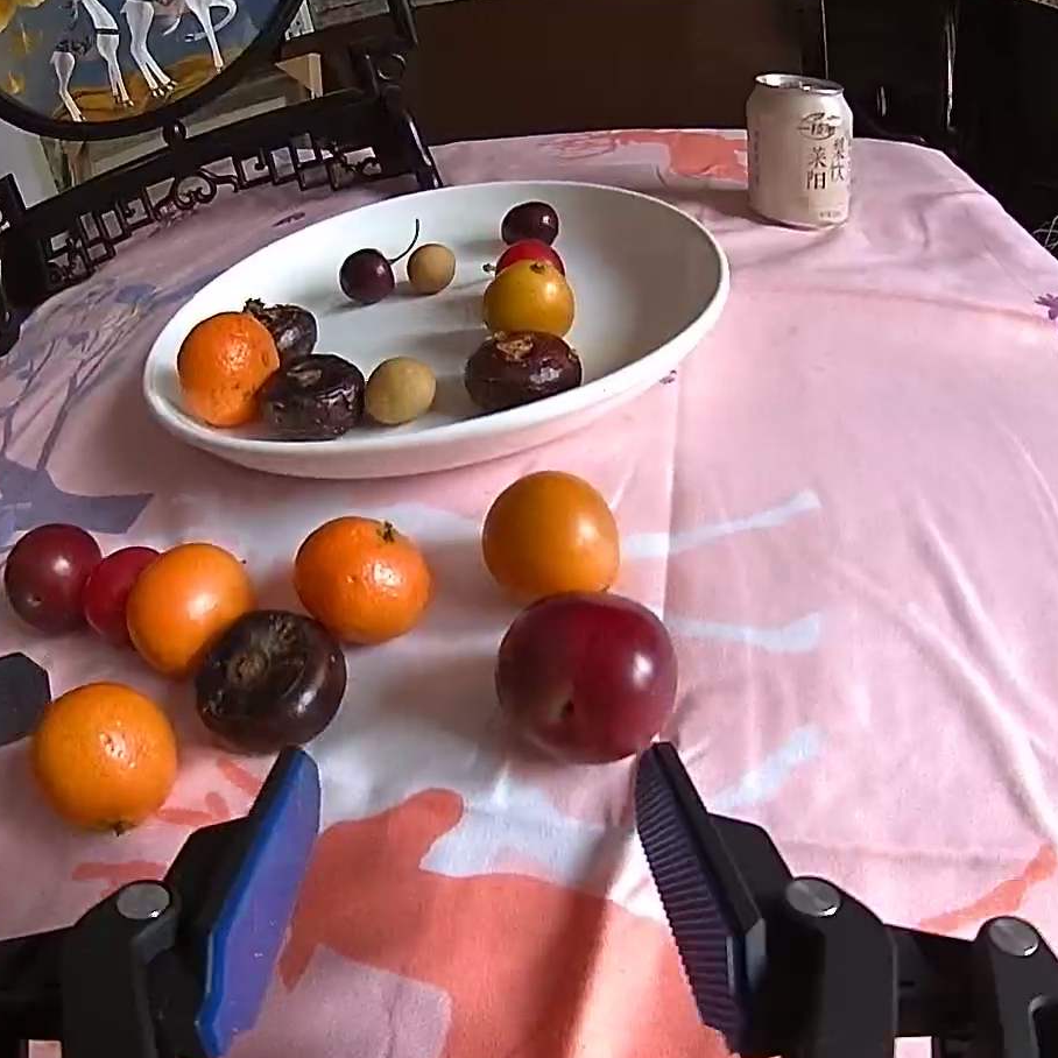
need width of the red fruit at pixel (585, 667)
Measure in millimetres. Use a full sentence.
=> The physical width of the red fruit at pixel (585, 667) comes out to 40 mm.
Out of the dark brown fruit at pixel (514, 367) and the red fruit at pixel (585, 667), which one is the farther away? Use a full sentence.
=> Between the dark brown fruit at pixel (514, 367) and the red fruit at pixel (585, 667), the object deeper in the scene is the dark brown fruit.
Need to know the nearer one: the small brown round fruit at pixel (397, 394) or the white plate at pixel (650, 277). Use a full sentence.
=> In this photo, of the small brown round fruit at pixel (397, 394) and the white plate at pixel (650, 277), the one closer to the camera is the small brown round fruit.
